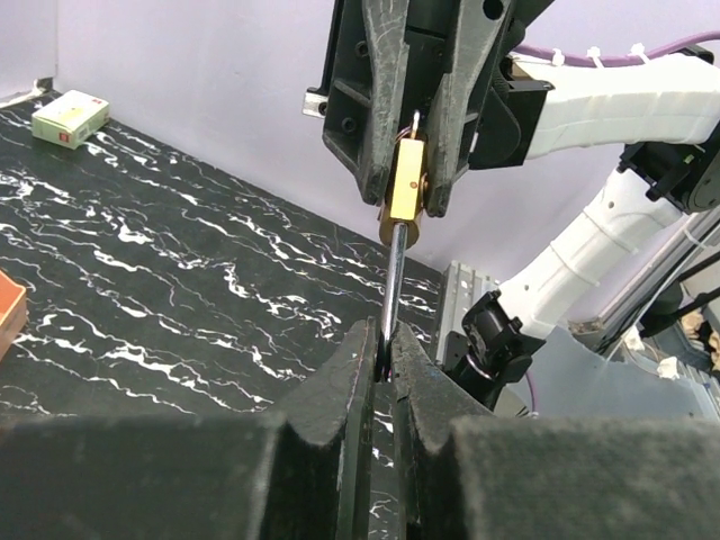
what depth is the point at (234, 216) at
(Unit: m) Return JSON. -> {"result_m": 0.740}
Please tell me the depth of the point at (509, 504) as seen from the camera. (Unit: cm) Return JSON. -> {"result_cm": 2.9}
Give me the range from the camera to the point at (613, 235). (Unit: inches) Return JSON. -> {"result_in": 18.0}
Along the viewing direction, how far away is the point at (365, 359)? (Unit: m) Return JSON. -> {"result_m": 0.109}
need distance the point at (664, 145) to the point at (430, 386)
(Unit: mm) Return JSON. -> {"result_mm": 442}
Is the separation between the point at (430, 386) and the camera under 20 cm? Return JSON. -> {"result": true}
